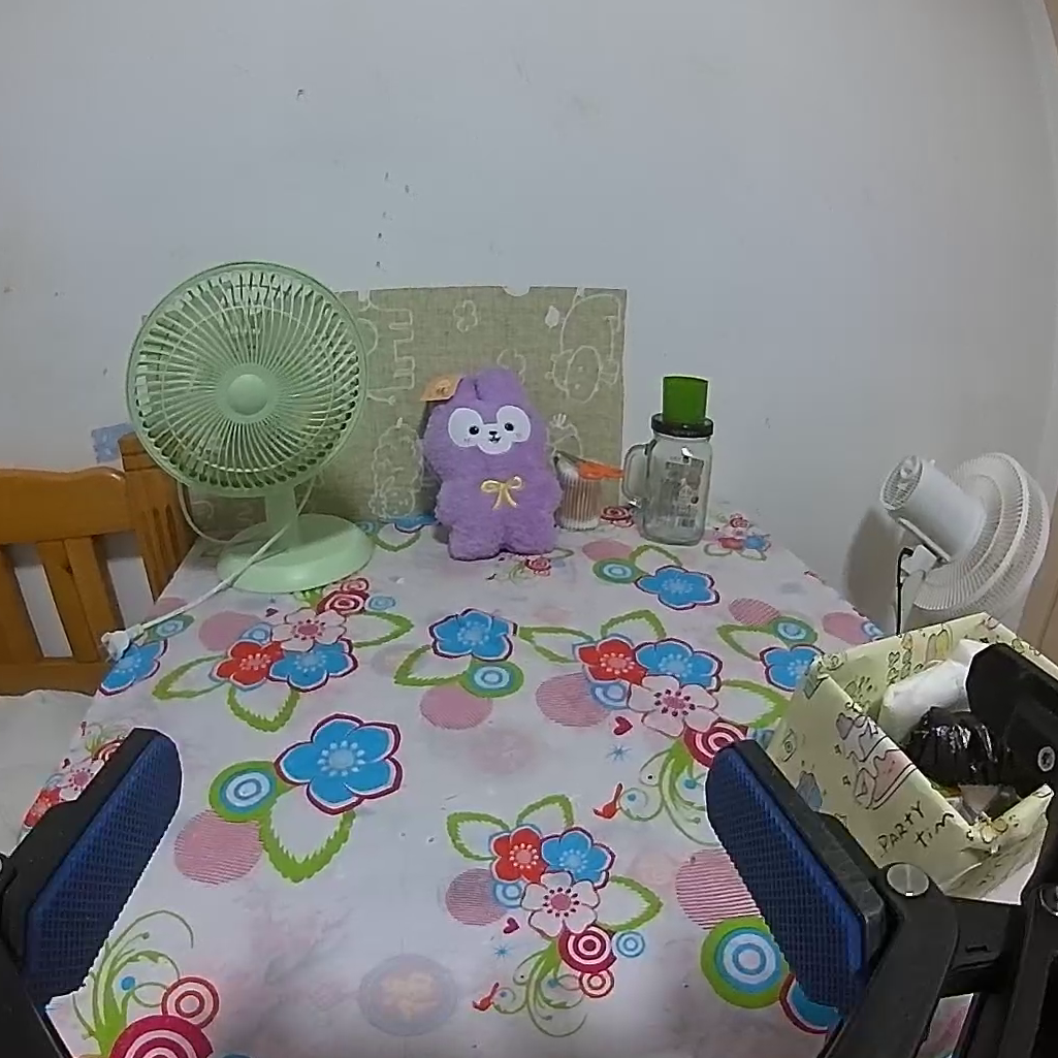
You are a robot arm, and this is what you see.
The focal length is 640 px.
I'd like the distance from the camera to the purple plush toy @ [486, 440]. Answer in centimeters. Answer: ~67.8 cm
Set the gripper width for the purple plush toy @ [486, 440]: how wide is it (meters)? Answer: ~0.124 m
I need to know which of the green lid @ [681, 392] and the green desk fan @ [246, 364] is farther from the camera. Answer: the green lid
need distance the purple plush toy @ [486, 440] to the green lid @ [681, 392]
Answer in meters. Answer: ~0.221 m
